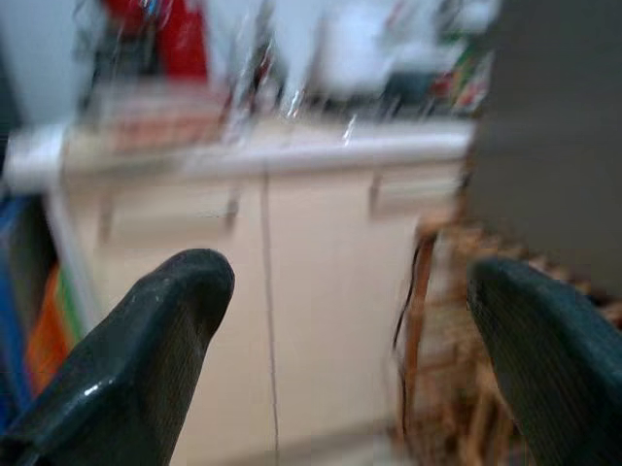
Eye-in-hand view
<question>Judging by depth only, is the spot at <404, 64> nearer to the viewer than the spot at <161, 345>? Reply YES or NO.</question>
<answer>NO</answer>
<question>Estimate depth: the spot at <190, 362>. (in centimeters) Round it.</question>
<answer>8</answer>
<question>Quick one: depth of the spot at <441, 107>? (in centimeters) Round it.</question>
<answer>95</answer>
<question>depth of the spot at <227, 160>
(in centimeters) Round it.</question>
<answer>62</answer>
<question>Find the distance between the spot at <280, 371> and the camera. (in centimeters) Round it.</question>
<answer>77</answer>
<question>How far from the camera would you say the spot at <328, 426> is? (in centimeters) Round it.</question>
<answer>86</answer>
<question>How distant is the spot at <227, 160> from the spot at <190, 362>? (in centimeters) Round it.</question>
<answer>57</answer>
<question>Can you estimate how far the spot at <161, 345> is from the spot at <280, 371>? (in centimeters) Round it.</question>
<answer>75</answer>
